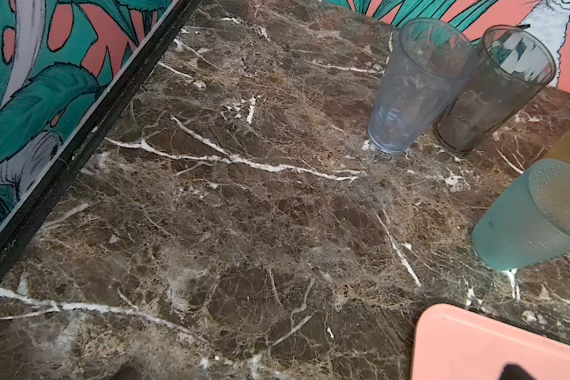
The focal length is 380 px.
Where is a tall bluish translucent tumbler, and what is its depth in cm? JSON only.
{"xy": [414, 89], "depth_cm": 38.3}
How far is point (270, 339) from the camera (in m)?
0.347
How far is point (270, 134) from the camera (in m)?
0.460
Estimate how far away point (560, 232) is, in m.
0.331
